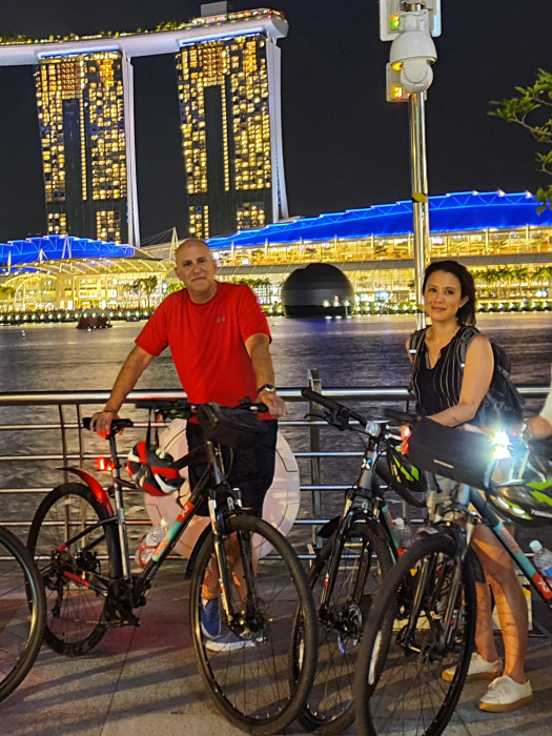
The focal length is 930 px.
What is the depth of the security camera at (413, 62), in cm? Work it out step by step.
Opposite edges: (413, 29), (413, 93)
Physical span ≈ 35.1 cm
Apparent span = 93 − 29 = 64 px
Distance = focal length × physical span ÷ apparent span = 930 × 35.1 ÷ 64 = 510.0 cm
